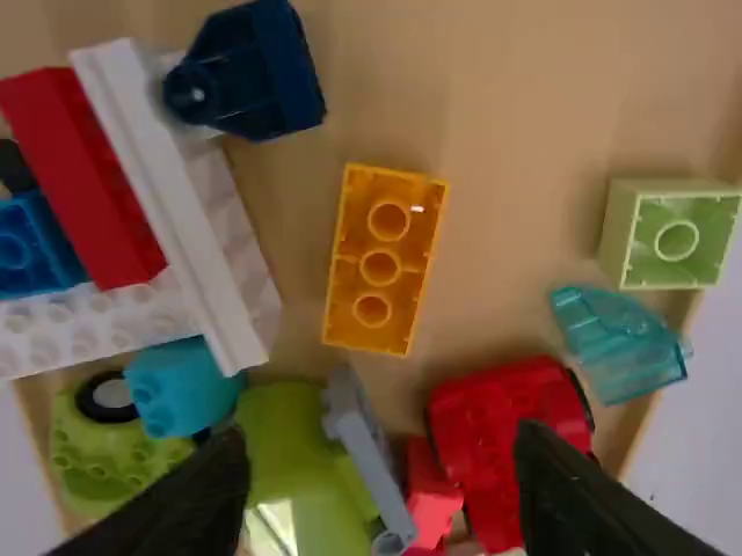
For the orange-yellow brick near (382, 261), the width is 32 millimetres.
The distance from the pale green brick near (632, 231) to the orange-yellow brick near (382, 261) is 79 millimetres.
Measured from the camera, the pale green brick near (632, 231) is 140 millimetres away.
